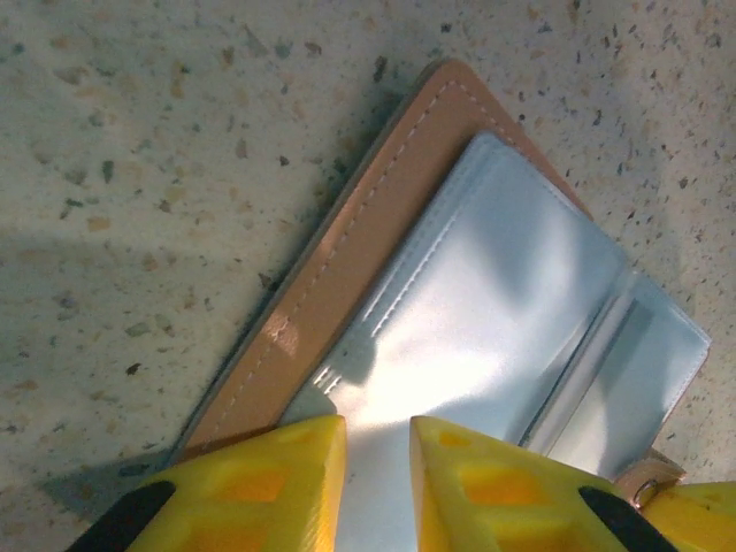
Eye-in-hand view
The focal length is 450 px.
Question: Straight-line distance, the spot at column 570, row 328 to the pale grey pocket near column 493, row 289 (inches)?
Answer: 1.2 in.

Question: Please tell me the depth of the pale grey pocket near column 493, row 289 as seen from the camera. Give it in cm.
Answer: 9.3 cm.

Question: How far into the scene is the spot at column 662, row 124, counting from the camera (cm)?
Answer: 11.6 cm.

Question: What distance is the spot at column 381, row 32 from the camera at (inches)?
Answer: 2.9 in.

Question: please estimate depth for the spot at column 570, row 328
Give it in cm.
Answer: 10.9 cm.

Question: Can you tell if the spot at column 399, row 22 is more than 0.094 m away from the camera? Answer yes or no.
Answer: No.

